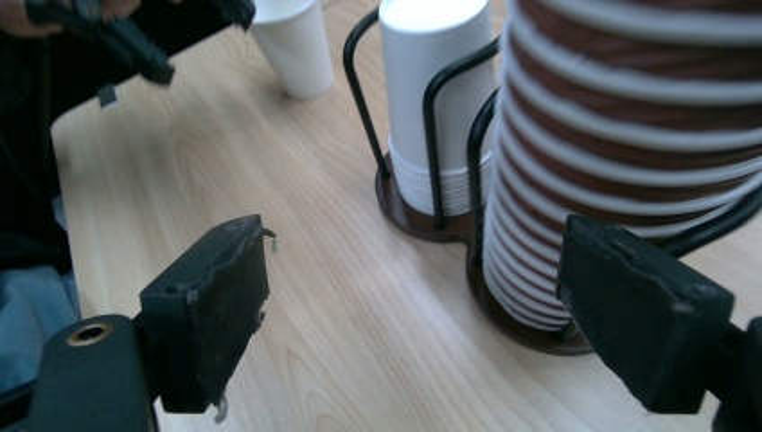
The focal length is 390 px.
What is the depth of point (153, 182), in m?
0.379
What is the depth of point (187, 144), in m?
0.402
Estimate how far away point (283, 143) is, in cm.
37.5
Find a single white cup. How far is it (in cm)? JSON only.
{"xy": [293, 42], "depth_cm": 35.1}
